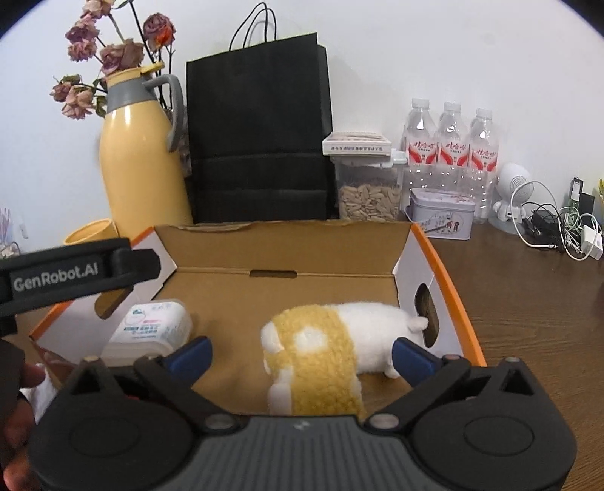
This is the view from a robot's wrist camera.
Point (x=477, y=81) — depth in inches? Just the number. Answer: 14.5
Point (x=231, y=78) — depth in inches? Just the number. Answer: 15.2
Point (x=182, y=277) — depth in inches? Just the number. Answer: 13.8
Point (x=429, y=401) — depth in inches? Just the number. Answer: 2.5
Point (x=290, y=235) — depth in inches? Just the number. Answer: 12.5
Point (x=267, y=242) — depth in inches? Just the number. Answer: 12.8
